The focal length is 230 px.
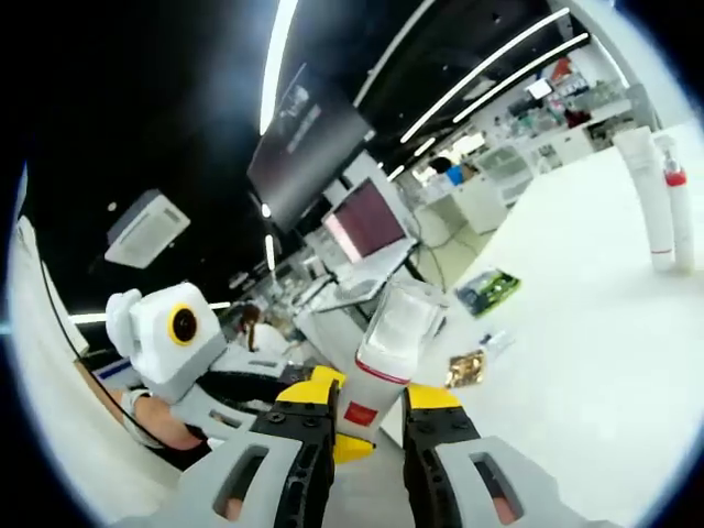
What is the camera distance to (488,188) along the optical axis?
2.255 metres

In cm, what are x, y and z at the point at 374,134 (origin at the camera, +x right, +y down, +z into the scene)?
(1.8, -34.7, 49.6)

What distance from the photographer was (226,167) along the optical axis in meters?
2.157

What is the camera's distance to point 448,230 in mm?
3592

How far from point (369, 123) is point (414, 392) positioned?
0.581 metres

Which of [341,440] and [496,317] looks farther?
[496,317]

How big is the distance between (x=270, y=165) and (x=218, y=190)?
91.87 inches

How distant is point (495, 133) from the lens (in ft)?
12.961

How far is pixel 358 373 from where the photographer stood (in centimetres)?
9.6

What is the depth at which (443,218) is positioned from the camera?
11.686 ft

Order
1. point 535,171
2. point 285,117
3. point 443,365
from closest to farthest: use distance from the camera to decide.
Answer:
point 443,365 < point 285,117 < point 535,171

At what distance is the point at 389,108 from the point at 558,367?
4502 millimetres

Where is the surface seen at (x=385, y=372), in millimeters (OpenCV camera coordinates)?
(8, 41, 92)

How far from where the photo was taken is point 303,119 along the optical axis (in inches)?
22.65

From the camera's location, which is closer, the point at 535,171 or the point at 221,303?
the point at 535,171

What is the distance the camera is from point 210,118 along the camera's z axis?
1413mm

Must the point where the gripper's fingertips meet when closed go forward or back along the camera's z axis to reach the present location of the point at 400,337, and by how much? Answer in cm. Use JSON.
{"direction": "back", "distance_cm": 3.6}

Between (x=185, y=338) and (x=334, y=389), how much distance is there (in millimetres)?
108

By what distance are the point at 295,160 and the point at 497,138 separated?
210.07 inches

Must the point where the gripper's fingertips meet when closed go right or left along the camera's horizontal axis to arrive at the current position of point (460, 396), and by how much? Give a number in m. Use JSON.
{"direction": "right", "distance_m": 0.116}

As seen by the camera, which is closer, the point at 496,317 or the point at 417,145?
the point at 496,317

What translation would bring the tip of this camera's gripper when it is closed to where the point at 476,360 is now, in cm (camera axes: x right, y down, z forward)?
(15.3, 7.1, 17.8)

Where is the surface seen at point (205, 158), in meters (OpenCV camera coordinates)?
(-1.721, -1.246, 1.796)

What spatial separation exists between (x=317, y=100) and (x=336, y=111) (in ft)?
0.274

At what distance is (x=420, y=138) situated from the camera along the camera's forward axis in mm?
4656

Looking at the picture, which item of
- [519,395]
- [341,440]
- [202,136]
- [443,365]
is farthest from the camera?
[202,136]

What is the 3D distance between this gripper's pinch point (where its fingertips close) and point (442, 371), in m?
0.259
